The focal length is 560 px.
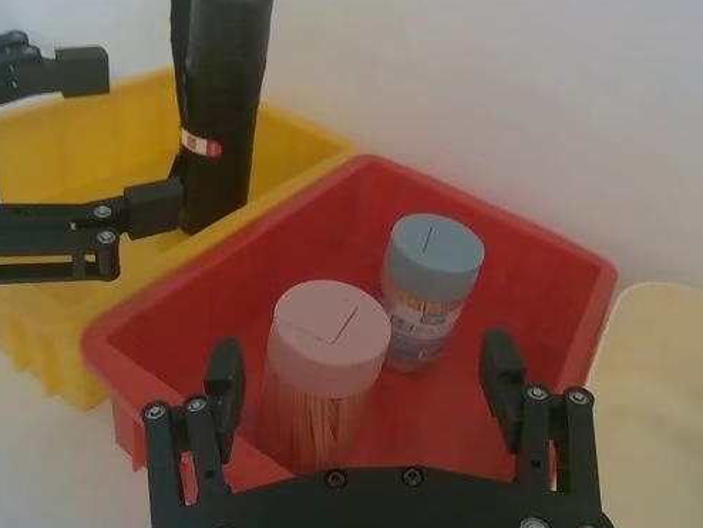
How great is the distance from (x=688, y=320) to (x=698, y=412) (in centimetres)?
5.9

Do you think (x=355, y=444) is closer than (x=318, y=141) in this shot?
Yes

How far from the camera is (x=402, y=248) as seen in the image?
0.921 ft

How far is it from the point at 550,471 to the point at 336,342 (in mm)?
106

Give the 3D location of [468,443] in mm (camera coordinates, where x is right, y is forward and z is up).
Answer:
(61, 298, -94)

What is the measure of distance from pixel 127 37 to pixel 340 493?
0.52m

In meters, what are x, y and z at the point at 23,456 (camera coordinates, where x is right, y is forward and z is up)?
(-0.147, 0.248, -0.086)

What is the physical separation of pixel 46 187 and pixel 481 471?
0.32 metres

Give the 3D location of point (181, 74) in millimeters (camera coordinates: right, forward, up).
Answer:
(-94, 303, 105)

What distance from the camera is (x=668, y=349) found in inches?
12.92

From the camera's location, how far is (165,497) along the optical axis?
0.402 ft

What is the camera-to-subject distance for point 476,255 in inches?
11.24

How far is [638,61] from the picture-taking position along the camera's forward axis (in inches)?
11.96

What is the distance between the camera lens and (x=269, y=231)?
11.69 inches

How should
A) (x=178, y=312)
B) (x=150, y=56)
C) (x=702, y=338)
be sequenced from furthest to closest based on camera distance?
(x=150, y=56) > (x=702, y=338) > (x=178, y=312)

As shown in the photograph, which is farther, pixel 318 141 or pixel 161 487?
pixel 318 141

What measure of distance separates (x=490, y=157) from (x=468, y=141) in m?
0.02

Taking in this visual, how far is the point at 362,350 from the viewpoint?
0.726 feet

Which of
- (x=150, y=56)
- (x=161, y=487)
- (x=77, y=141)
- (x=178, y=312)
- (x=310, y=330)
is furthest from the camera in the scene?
(x=150, y=56)

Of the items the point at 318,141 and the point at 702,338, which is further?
the point at 318,141

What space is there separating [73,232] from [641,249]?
1.073 feet

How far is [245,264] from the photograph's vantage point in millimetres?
287

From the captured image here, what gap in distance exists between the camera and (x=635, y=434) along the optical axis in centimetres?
31.9
